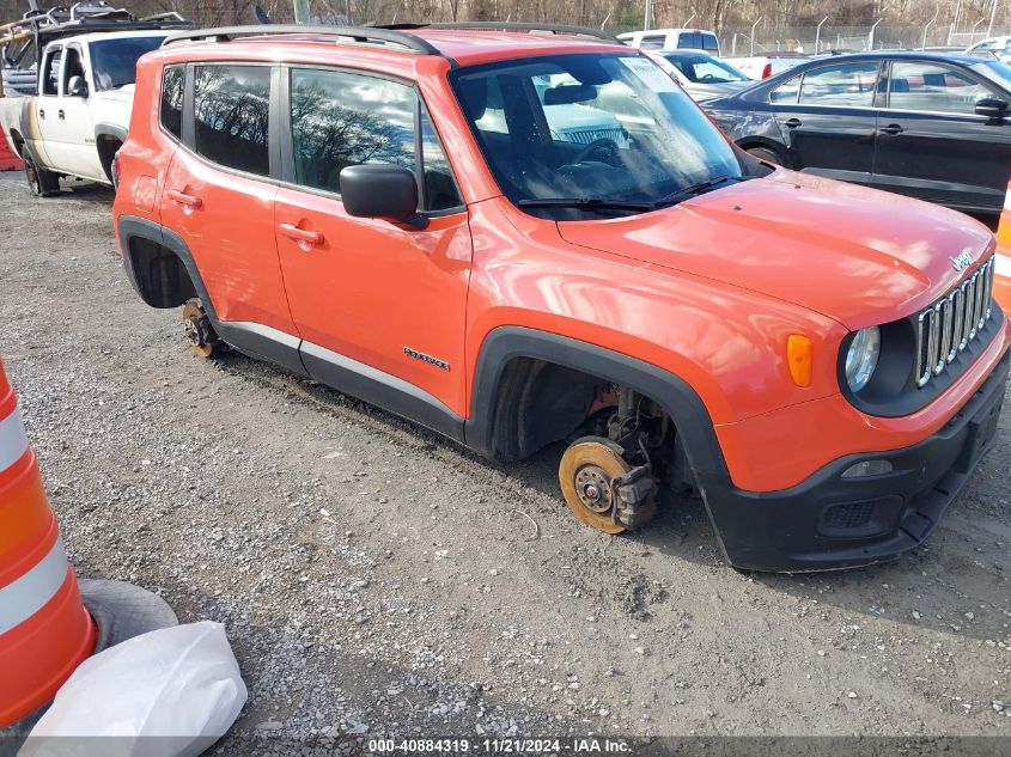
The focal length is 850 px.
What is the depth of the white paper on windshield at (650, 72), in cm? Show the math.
Edge pixels: (619, 57), (680, 87)
Actual size ≈ 32.3 cm
Apparent size = √((680 − 619)² + (87 − 57)²) = 68 px
Depth = focal length × actual size ÷ apparent size = 850 × 32.3 ÷ 68 = 403.7 cm
